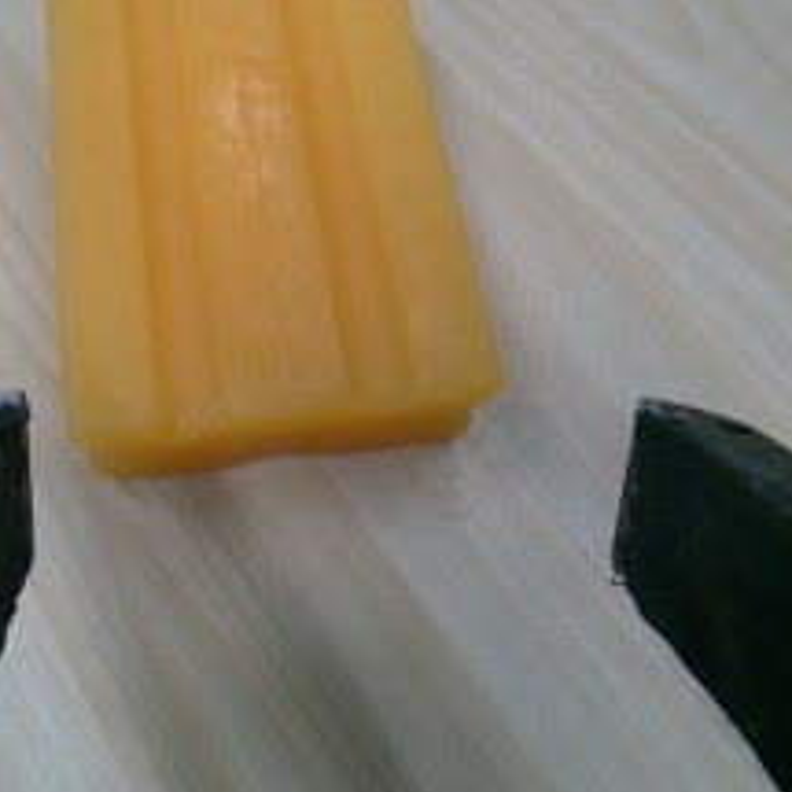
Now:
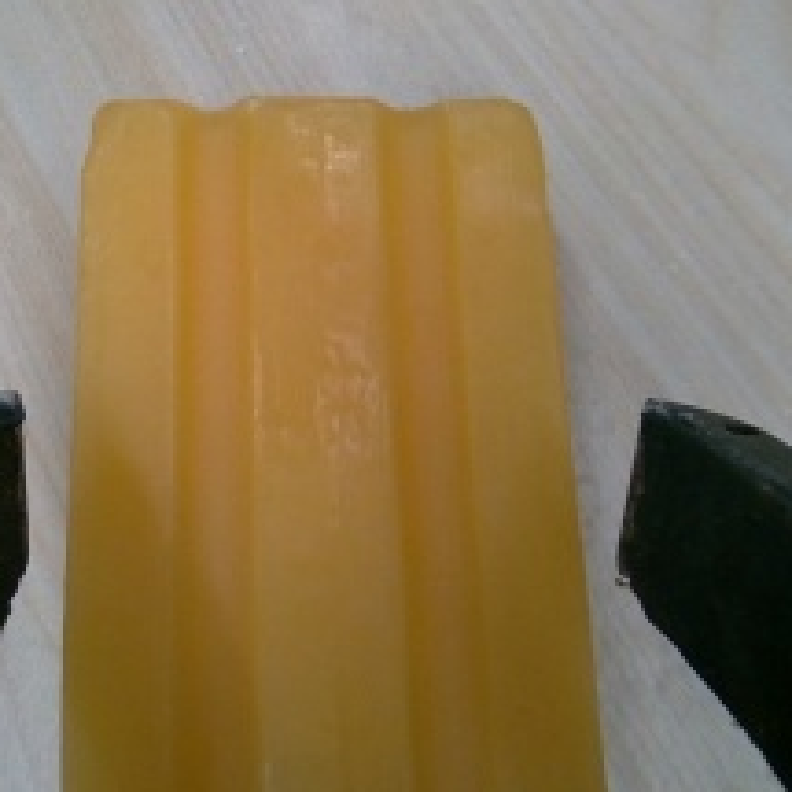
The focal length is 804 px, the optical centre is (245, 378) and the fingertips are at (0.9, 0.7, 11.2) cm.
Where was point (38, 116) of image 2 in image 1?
[8, 9]
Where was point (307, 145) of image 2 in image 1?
out of view
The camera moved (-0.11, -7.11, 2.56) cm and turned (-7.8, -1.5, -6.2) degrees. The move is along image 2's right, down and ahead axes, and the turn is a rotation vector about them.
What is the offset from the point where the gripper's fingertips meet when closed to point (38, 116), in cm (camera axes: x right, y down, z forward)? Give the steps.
In image 1: (8, 9)
Lens distortion: small
With the camera's turn undone = (8, 9) rotated by (7.8, 1.5, 6.2) degrees = (63, -155)
Shift in y = -155 - 116 = -271 px
Pixels from centre = -155 - 378 = -533 px
Depth = (focal length × move down - pixels from centre × move ahead) / shift = (804 × (-7.11) - (-533) × 2.56) / (-271) = (-5716.44 - (-1364.48)) / (-271) = -4351.96 / (-271) = 16.1 cm
Right of the camera = (x - centre x) × depth / focal length = (38 - 245) × 16.1 / 804 = -4.1 cm
Down from the camera = (y - centre y) × depth / focal length = (116 - 378) × 16.1 / 804 = -5.2 cm
From the fingertips = (right, down, depth) - fingertips = (-4.1, -5.2, 16.1) - (0.9, 0.7, 11.2) = (-5.0, -5.9, 4.9) cm
Between the fingers? no
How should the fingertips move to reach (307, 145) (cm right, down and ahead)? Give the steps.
In image 1: out of view, so can't triangulate
Depth by eye ≈ 12.1 cm
Right of the camera = (x - centre x) × depth / focal length = (307 - 245) × 12.1 / 804 = 0.9 cm
Down from the camera = (y - centre y) × depth / focal length = (145 - 378) × 12.1 / 804 = -3.5 cm
From the fingertips = (right, down, depth) - fingertips = (0.9, -3.5, 12.1) - (0.9, 0.7, 11.2) = (0.0, -4.2, 0.9) cm
Between the fingers? no
